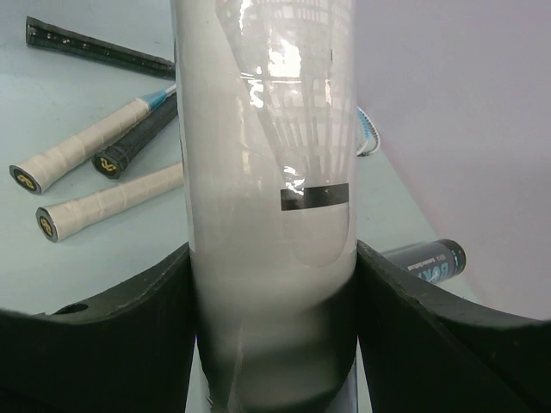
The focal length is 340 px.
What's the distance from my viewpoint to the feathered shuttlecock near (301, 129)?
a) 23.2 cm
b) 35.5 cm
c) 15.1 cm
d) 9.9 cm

d

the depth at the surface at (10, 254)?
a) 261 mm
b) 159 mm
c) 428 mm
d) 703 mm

a

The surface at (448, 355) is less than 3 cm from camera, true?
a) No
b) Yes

a

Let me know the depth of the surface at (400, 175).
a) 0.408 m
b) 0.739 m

b

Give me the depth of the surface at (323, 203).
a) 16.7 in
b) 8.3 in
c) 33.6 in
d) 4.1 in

d

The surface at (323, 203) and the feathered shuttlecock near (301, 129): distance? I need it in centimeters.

2.3 cm

